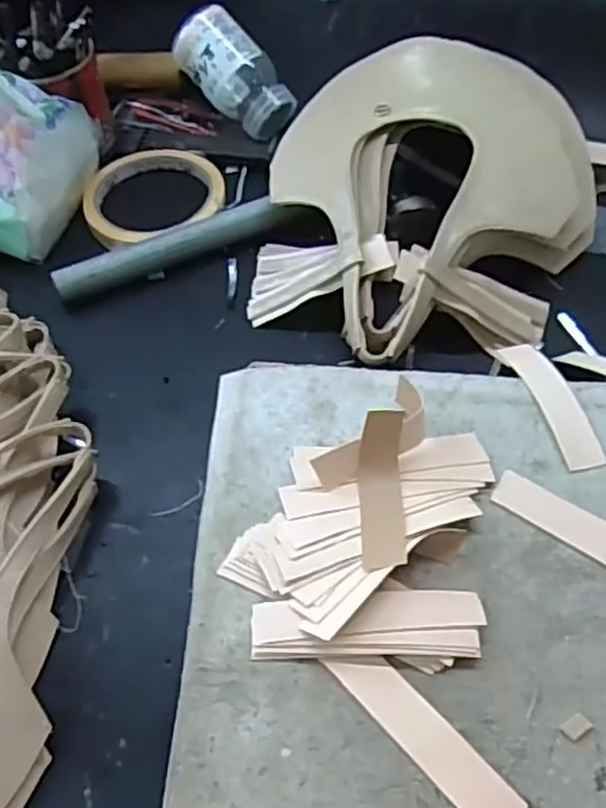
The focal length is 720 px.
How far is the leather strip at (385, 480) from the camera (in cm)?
31.5
